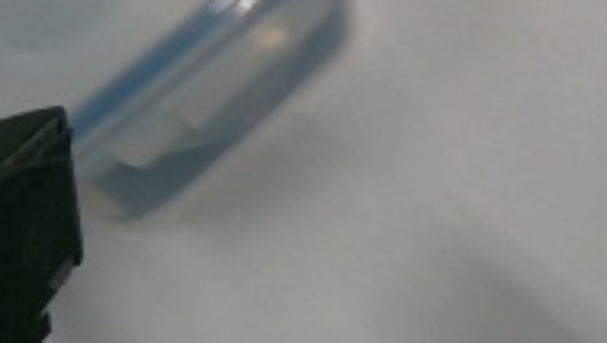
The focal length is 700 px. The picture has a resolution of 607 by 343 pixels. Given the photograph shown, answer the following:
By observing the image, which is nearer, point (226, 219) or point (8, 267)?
point (8, 267)

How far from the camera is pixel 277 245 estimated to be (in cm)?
15.6

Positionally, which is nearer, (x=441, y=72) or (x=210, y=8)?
(x=210, y=8)

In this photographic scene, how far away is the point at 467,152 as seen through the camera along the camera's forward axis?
0.516 ft

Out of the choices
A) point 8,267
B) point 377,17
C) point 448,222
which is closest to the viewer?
point 8,267

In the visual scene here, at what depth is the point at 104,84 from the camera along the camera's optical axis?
0.389 ft

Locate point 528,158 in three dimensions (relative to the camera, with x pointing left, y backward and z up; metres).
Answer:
(-0.050, -0.154, 0.003)

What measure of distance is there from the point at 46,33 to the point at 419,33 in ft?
0.291

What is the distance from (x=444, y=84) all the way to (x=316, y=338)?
0.065 metres

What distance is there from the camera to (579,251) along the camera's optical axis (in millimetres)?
145

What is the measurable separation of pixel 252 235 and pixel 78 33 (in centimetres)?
5.9

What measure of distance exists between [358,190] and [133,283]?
0.175ft

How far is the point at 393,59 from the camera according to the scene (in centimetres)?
17.0

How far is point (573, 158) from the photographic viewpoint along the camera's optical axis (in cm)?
15.3

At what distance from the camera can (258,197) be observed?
161 millimetres

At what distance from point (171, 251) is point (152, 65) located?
54 millimetres

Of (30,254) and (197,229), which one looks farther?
(197,229)

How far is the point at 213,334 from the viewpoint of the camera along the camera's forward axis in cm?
15.1

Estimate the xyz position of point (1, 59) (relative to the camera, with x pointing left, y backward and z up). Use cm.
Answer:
(5.3, -12.4, 2.0)

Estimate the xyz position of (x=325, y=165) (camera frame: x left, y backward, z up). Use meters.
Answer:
(-0.005, -0.162, 0.002)

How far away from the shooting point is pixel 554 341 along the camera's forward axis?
139 millimetres

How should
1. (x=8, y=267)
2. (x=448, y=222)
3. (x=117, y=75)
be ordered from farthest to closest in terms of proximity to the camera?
(x=448, y=222) → (x=117, y=75) → (x=8, y=267)

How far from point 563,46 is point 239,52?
85mm
